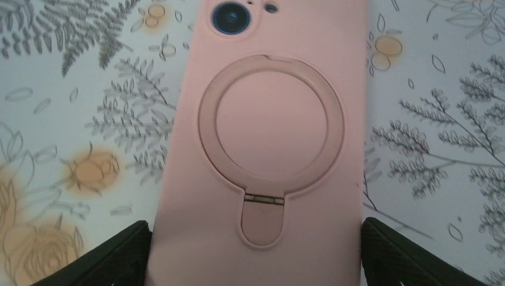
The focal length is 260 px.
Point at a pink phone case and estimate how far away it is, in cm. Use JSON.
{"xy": [268, 149], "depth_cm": 9.8}
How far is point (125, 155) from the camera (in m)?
0.112
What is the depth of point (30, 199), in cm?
10.9
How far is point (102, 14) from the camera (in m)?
0.130
